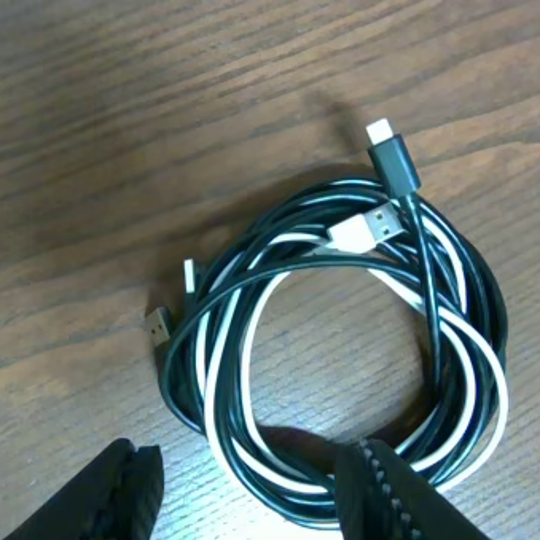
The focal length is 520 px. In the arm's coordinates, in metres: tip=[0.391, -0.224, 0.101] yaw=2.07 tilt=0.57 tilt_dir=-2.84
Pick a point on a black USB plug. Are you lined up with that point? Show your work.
Black USB plug: pixel (391, 156)
Spot straight below the gripper: (215, 408)
Offset right in the picture ≈ 0.056 m
Offset up in the picture ≈ 0.087 m
Picture right, in the arm's axes = (cos(yaw), sin(yaw)) = (cos(2.07), sin(2.07)) = (-0.479, 0.878)
Picture up, in the arm's axes = (-sin(yaw), cos(yaw)) = (-0.878, -0.479)
Move = offset right × picture right + offset up × picture up = 0.056 × (-0.479, 0.878) + 0.087 × (-0.878, -0.479) = (-0.103, 0.007) m
Goal = tip + move = (0.391, -0.224) + (-0.103, 0.007) = (0.288, -0.217) m
Distance to move = √((-0.103)² + 0.007²) = 0.103 m
Lined up (within 0.02 m)? 0.103 ≥ 0.02, so no
